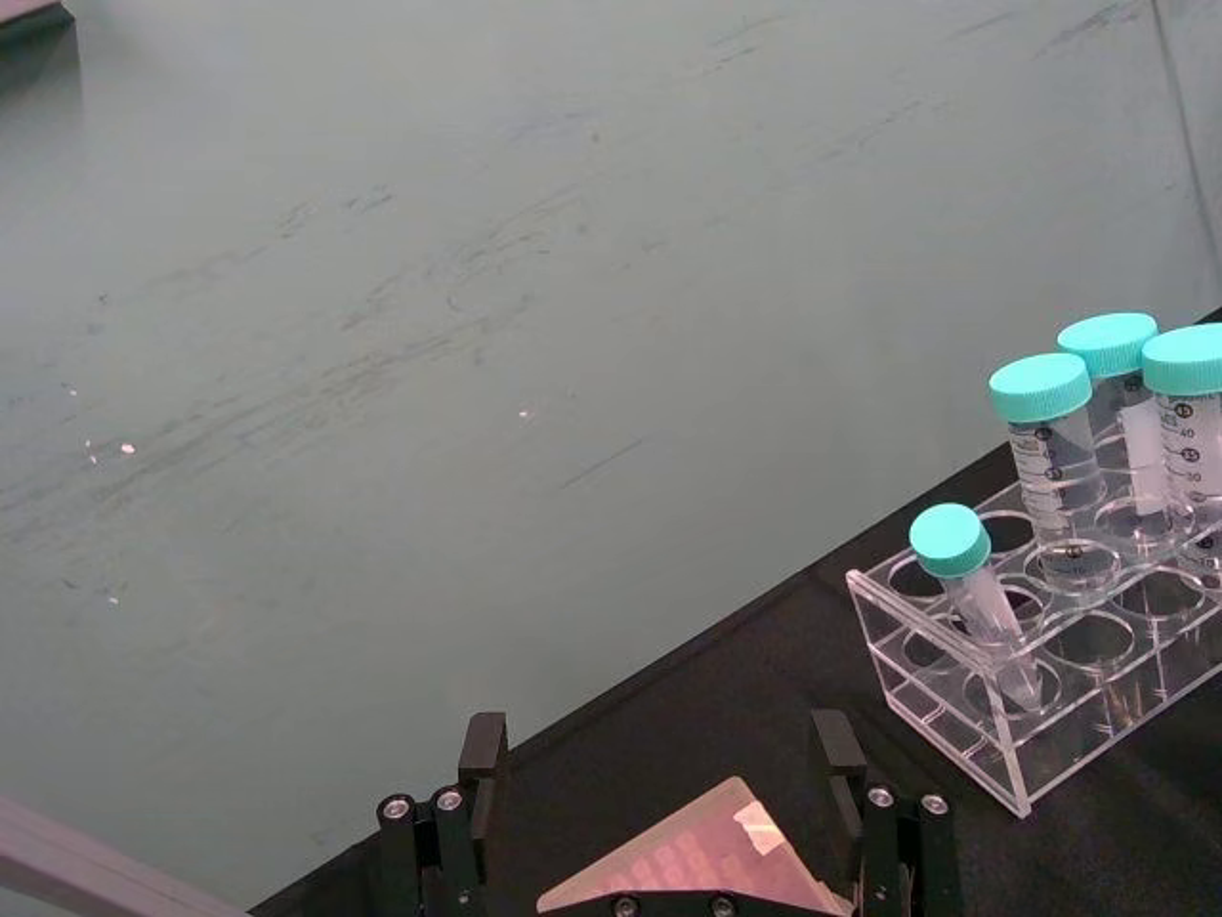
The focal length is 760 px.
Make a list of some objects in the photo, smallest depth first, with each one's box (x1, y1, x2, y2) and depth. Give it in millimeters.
1. tube with teal cap: [989, 353, 1104, 543], 282 mm
2. tube with teal cap: [1058, 313, 1167, 516], 299 mm
3. tube with teal cap: [909, 502, 1041, 711], 336 mm

